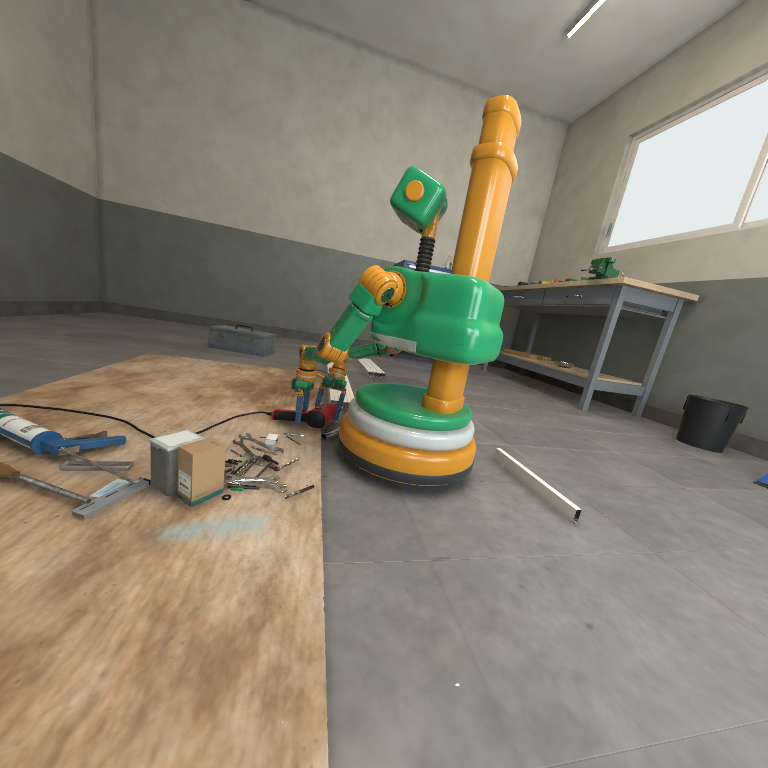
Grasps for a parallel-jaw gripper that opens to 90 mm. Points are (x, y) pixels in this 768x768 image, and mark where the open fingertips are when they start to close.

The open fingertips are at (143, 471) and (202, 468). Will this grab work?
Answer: No

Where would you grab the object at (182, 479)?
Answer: [[174, 461], [227, 459]]

